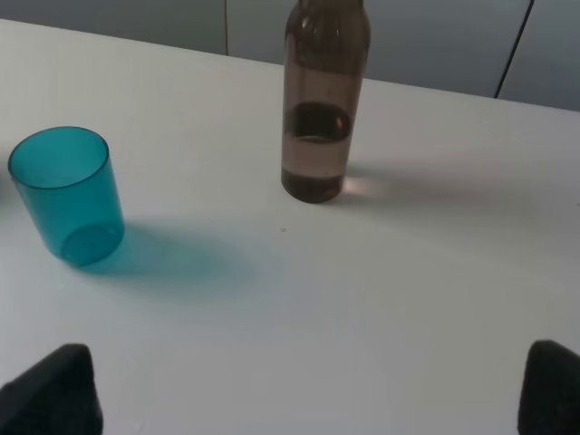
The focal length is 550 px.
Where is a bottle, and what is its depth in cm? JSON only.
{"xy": [327, 31], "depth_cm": 39.2}
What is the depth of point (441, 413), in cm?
39.0
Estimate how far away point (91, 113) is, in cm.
57.8
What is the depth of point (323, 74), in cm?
41.4
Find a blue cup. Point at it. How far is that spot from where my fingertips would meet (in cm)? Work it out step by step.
Where the fingertips would meet: at (303, 356), depth ~ 12.0 cm
Blue cup: at (61, 171), depth ~ 43.8 cm
Ahead = object depth - fingertip depth = 43.8 - 12.0 = 31.8 cm
Right of the fingertips ~ -18.4 cm
Down from the fingertips ~ -6.7 cm
Distance = sqrt(ahead**2 + right**2 + down**2) = sqrt(31.8**2 + (-18.4)**2 + (-6.7)**2) = 37.3 cm
